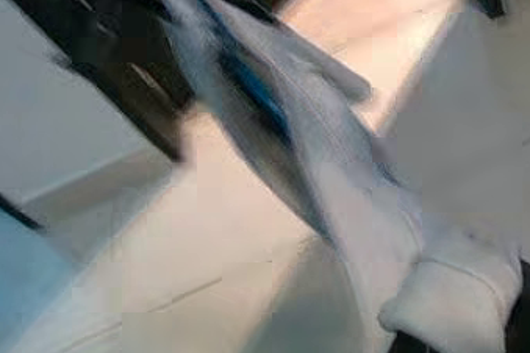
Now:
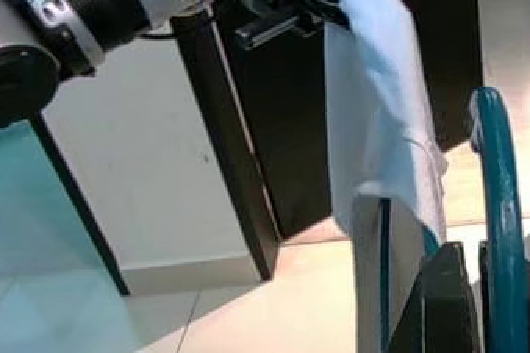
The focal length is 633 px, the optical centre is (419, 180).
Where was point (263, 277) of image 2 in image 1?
[174, 159]
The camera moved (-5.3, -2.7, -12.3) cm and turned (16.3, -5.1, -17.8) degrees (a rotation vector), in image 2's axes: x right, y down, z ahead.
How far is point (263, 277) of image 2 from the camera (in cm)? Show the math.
Match in image 1: (174, 159)
Lens distortion: small
Without the rotation = (174, 159) rotated by (-16.3, 5.1, 17.8) degrees = (223, 272)
Shift in x = 223 - 263 = -40 px
Pixels from centre = 223 - 419 = -196 px
Depth = (focal length * move right - pixels from centre * move ahead) / shift = (633 * (-5.3) - (-196) * (-12.3)) / (-40) = (-3354.9 - 2410.8) / (-40) = -5765.7 / (-40) = 144.1 cm
